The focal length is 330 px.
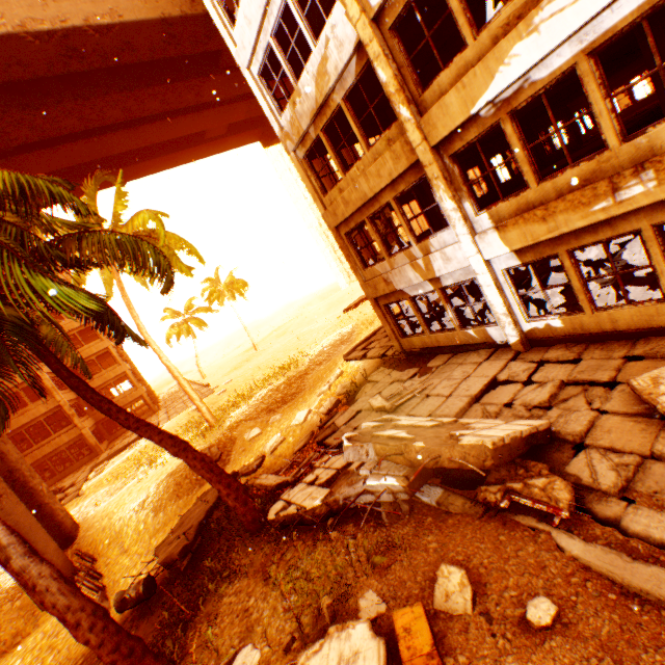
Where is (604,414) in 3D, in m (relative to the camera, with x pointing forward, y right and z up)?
(5.61, 4.58, -1.38)

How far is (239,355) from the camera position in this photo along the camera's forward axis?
49469 mm

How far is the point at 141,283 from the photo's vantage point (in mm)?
20781

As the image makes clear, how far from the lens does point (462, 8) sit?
6.22 metres

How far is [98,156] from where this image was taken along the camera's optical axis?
61.3ft

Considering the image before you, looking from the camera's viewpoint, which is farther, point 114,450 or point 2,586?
point 114,450

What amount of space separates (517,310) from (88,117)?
67.0 ft

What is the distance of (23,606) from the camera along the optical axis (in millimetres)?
13305

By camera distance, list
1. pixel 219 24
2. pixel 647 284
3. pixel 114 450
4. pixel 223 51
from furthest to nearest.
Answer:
1. pixel 114 450
2. pixel 223 51
3. pixel 219 24
4. pixel 647 284

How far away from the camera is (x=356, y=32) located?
771 cm

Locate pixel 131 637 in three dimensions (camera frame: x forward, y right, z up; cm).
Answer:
(520, -315, -477)

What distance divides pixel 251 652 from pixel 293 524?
210 centimetres

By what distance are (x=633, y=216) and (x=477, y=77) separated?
3885mm

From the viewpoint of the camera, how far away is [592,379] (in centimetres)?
643

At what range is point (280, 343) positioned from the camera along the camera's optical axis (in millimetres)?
44875

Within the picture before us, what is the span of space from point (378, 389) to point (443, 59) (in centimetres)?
1232

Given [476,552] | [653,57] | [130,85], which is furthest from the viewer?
[130,85]

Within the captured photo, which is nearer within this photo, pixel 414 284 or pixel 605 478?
pixel 605 478

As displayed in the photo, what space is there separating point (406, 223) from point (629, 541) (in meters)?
8.37

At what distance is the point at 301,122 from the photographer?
10.7 m

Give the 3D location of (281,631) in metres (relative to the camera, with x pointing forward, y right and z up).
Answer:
(4.37, -0.68, -3.93)

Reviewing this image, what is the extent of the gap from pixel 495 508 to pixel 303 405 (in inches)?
513

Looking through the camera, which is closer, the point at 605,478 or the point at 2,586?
the point at 605,478
